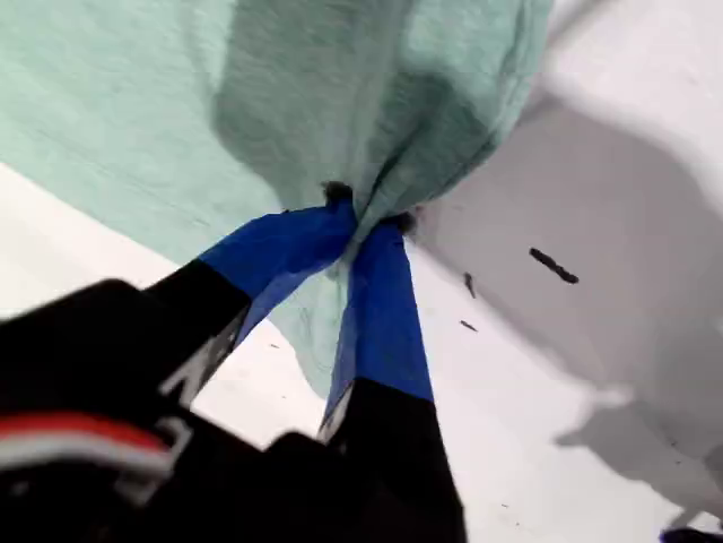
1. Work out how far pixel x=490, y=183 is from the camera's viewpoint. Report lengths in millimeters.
It's 145 millimeters away.
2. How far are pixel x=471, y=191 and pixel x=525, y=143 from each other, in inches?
Roughly 0.8 inches in a straight line.
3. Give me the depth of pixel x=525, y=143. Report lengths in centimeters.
Depth: 13.5 centimeters.
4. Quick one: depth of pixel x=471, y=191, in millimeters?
Close to 148 millimeters.
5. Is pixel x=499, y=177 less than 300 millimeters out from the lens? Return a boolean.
true
